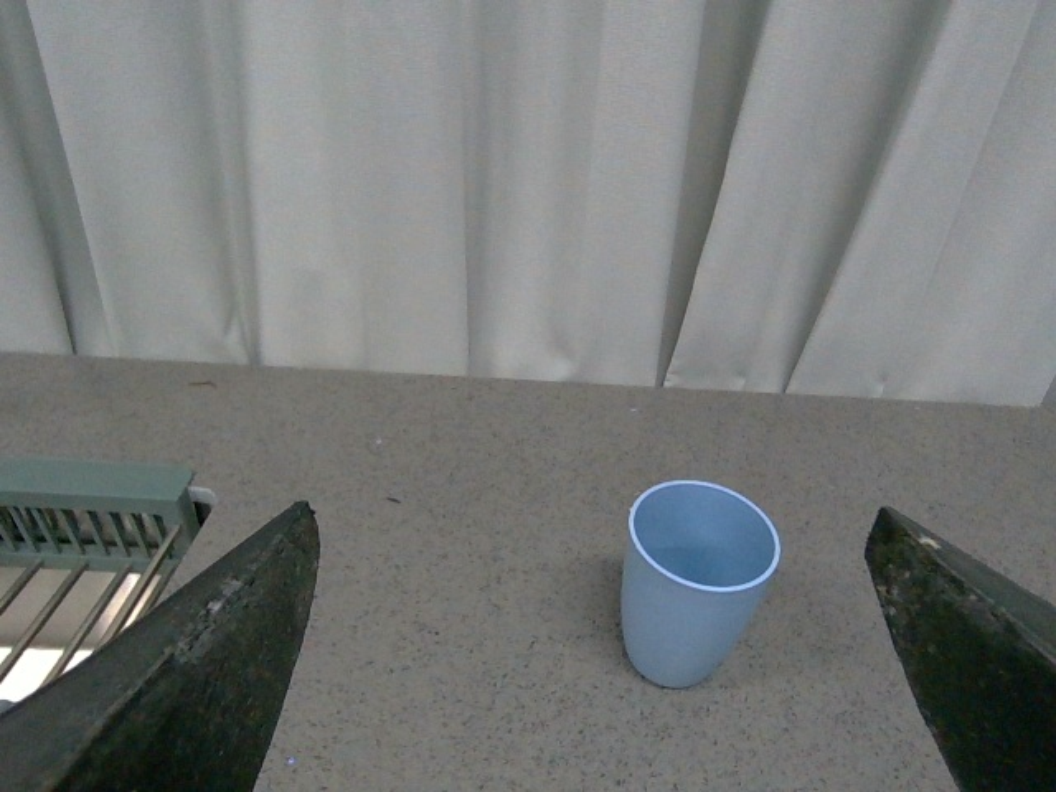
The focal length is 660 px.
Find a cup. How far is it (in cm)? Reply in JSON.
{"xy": [693, 603], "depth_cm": 32.1}
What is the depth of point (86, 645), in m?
0.436
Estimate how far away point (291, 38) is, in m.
0.494
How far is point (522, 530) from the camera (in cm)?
48.7
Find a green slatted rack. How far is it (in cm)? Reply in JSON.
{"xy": [83, 513], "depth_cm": 48.7}
